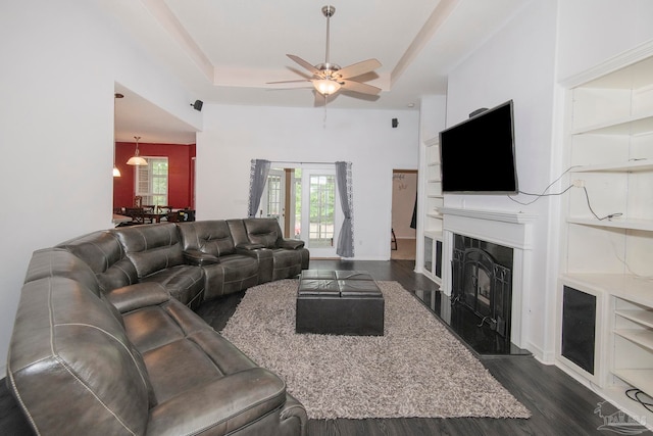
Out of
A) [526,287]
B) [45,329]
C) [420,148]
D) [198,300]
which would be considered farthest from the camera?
[420,148]

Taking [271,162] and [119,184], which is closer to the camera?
[271,162]

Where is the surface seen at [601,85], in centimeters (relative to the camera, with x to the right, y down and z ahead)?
(213, -103, 241)

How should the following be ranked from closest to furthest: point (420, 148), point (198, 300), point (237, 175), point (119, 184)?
1. point (198, 300)
2. point (420, 148)
3. point (237, 175)
4. point (119, 184)

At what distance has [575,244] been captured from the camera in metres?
2.53

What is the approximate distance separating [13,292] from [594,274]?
4.57 m

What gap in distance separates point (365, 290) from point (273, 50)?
12.4 ft

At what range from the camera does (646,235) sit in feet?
7.77

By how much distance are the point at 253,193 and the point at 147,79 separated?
284cm

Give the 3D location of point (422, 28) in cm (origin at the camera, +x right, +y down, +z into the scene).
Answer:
(121, -237, 388)

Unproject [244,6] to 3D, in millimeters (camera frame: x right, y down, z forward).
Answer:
(-944, -2427, 3562)

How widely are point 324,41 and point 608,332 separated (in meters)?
4.40

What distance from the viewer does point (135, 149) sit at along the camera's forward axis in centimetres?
866

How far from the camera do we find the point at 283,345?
2723mm

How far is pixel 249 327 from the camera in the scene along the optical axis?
3092mm

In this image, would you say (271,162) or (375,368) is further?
(271,162)

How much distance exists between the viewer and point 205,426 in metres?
1.04

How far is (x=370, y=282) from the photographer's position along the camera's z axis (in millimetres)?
3318

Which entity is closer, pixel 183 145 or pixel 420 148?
pixel 420 148

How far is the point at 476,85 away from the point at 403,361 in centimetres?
325

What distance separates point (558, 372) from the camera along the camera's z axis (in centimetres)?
246

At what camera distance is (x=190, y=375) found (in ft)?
4.95

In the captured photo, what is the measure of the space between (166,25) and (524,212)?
4.36 metres
